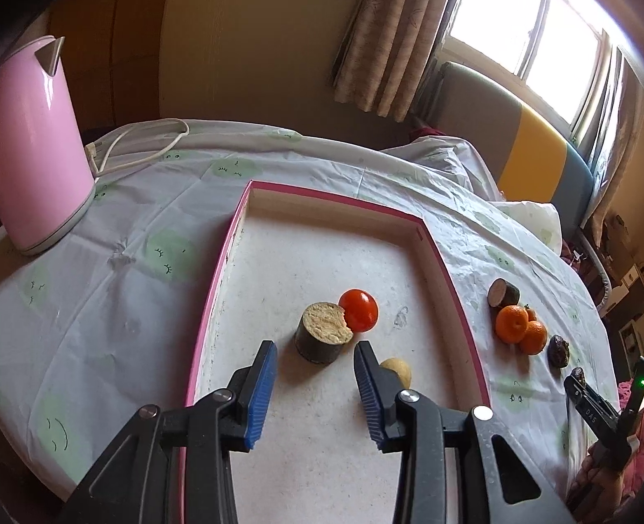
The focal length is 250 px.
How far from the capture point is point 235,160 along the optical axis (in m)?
0.300

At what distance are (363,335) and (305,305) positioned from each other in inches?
1.87

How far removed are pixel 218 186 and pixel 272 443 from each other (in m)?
0.254

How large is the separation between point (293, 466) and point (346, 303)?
0.109 meters

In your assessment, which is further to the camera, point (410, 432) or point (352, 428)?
point (352, 428)

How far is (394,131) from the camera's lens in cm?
101.5

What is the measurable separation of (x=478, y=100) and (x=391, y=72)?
1.213ft

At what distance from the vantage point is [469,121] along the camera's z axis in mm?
786

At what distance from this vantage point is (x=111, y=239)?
7.14 inches

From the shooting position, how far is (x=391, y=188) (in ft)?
1.129

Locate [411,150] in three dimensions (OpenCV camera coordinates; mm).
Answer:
(268, -336, 673)

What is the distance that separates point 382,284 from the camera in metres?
0.219

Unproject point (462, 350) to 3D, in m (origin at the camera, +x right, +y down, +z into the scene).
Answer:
(0.113, 0.068, 0.171)

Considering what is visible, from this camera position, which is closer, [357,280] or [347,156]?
[357,280]

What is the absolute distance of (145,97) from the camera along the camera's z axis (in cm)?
96.4

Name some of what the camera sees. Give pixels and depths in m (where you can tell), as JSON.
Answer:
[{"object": "pink-rimmed tray", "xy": [436, 287], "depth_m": 0.221}, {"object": "pink kettle", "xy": [32, 145]}, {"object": "red tomato", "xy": [359, 310], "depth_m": 0.165}, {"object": "small yellow fruit", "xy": [399, 369]}, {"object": "cut chunk", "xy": [324, 336], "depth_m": 0.142}]

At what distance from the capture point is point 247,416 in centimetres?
6.6

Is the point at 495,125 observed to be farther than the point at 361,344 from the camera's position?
Yes
